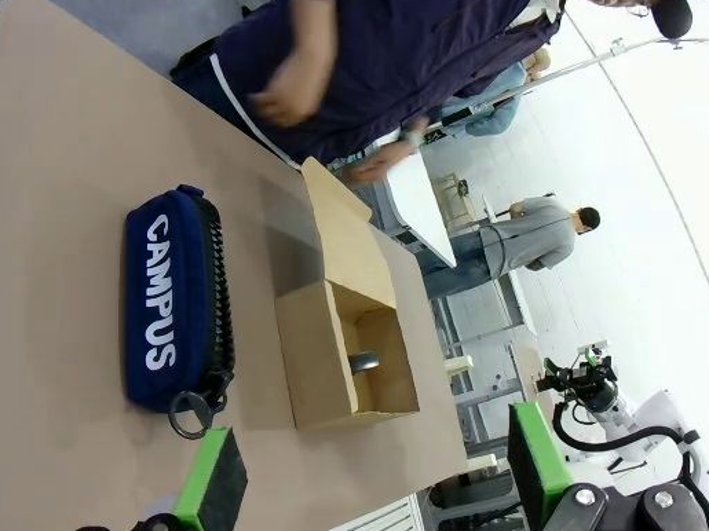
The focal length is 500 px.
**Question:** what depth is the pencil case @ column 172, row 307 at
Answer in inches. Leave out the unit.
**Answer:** 16.5

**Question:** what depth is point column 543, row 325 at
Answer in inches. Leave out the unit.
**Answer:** 164.7

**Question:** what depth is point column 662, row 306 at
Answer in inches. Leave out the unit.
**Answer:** 145.3

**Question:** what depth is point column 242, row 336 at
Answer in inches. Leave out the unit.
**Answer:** 23.4

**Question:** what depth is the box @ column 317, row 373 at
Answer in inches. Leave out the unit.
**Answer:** 24.6

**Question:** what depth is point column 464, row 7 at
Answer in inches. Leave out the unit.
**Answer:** 28.1

